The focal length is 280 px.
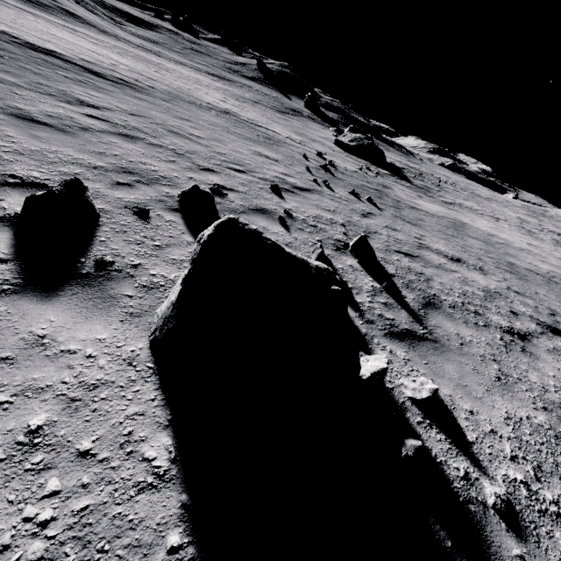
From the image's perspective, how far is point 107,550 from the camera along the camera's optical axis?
4.80ft

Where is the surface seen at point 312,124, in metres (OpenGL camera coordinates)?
(4.61, 22.41, -40.41)

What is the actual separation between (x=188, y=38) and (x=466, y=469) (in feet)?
344

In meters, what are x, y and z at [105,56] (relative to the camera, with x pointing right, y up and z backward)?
(-10.89, 13.95, -17.47)

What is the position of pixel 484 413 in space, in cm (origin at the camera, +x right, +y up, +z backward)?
(258, -168, -355)

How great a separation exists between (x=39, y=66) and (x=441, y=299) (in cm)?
1438

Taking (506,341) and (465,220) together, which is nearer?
(506,341)

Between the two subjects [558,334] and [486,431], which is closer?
[486,431]

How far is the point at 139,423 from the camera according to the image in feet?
6.56

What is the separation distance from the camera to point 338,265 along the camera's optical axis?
18.2 ft

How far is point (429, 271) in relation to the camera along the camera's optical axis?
729 cm

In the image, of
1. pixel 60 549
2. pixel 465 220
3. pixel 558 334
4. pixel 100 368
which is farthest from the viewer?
pixel 465 220

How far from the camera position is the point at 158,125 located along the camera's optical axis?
9.04 metres

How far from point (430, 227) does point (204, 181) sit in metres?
9.85

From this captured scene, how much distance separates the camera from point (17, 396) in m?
1.86

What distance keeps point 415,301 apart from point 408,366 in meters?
2.12

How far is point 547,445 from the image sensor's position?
3.49m

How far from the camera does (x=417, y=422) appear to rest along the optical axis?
301 cm

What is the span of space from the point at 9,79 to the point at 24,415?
32.1 ft

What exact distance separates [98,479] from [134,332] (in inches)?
46.8

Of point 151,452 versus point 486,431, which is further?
point 486,431

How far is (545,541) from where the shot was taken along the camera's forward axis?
244 cm

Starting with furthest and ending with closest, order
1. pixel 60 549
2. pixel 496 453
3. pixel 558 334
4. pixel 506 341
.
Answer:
pixel 558 334 → pixel 506 341 → pixel 496 453 → pixel 60 549
